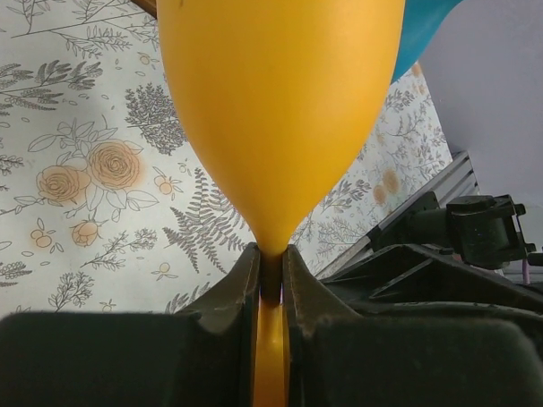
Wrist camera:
the spot at (443, 212) vs the spot at (116, 288) nearer camera:
The spot at (116, 288)
the spot at (538, 298) z-depth:
148 mm
the spot at (494, 172) camera depth:
704 mm
